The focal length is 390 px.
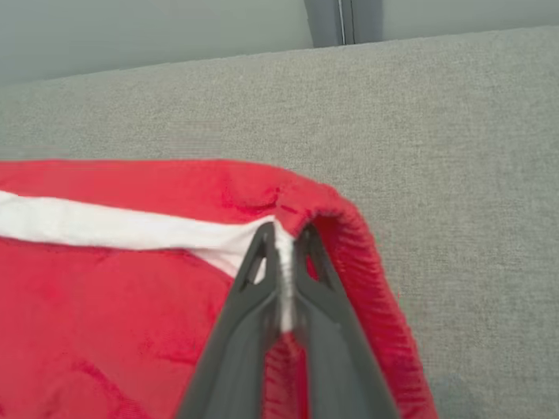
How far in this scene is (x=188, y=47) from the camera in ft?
2.086

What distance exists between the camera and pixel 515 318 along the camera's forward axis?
0.190 meters

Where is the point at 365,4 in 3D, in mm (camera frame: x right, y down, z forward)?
(119, -284, 532)

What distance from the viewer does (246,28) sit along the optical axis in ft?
1.946

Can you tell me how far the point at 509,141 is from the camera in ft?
0.755

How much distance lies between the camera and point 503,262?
201 millimetres

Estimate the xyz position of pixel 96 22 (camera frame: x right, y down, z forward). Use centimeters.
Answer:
(-29.2, -29.8, 60.2)

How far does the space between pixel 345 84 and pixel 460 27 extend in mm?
384

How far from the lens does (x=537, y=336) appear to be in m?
0.185

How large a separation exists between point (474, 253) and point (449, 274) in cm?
1.8

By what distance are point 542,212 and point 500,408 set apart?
0.334ft

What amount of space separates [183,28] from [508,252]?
1.867 ft

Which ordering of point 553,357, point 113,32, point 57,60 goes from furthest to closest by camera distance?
1. point 57,60
2. point 113,32
3. point 553,357

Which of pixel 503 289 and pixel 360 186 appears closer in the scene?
pixel 503 289

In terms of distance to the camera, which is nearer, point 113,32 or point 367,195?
point 367,195

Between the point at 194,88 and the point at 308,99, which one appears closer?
the point at 308,99

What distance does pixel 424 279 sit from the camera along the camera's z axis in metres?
0.205

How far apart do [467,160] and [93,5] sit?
0.594 meters

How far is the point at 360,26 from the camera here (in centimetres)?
56.4

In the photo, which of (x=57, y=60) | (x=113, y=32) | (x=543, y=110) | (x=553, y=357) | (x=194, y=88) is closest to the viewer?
(x=553, y=357)

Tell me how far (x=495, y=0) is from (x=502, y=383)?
52.3 cm

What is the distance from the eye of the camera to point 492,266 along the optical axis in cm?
20.1

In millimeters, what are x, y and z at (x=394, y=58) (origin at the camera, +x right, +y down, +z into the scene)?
(84, -111, 284)
